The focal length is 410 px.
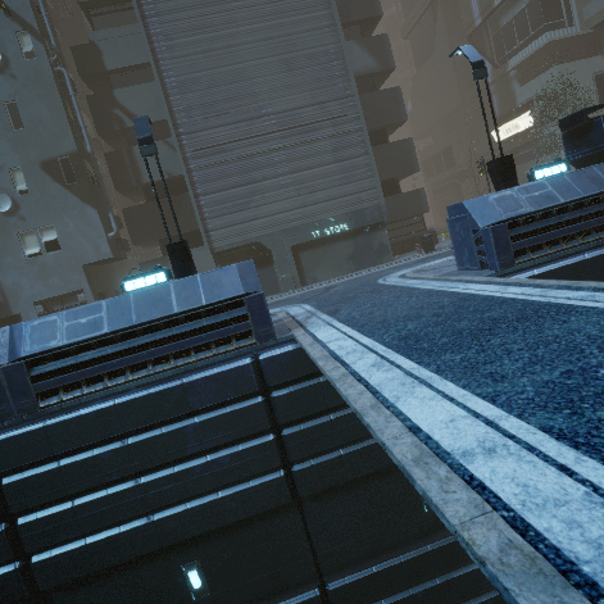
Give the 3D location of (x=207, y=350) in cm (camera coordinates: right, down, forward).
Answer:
(-224, 114, 972)

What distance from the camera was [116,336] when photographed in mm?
9339

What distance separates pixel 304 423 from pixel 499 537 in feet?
25.1

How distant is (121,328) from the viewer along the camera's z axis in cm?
942

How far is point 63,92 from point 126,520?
67.3ft

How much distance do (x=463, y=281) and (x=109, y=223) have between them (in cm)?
1864

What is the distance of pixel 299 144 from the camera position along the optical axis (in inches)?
799

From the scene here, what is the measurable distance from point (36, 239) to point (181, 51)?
37.4ft

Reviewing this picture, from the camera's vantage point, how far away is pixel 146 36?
1862cm

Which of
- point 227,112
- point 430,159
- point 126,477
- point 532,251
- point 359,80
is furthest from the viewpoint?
point 430,159

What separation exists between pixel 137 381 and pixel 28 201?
50.9 ft

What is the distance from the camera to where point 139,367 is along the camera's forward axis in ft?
31.7

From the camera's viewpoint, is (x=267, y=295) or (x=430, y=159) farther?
(x=430, y=159)

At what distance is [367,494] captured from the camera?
1036 centimetres

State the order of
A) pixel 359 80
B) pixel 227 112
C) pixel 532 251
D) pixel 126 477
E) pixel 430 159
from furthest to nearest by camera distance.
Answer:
1. pixel 430 159
2. pixel 359 80
3. pixel 227 112
4. pixel 532 251
5. pixel 126 477

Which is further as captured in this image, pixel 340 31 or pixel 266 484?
pixel 340 31

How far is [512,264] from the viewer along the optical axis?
10690 millimetres

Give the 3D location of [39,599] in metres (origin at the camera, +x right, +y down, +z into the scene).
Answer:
(-5.88, 6.65, 9.34)

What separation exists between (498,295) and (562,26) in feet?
116

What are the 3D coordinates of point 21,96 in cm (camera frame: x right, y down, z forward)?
(-1338, -980, 1938)

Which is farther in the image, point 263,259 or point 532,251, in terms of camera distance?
point 263,259

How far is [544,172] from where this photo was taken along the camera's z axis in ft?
40.5

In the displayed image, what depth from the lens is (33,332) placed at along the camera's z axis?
9.44 meters
